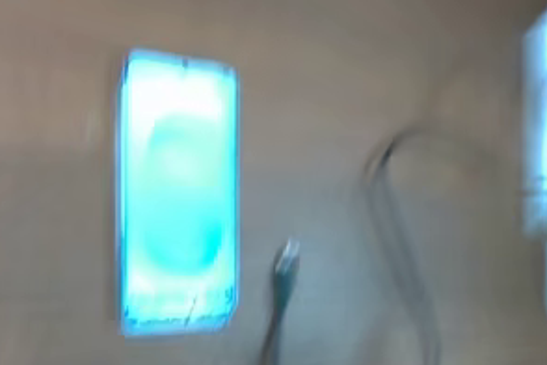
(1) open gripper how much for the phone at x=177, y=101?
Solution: 7.2 cm
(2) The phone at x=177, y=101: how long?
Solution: 15.9 cm
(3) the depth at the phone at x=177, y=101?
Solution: 34.3 cm
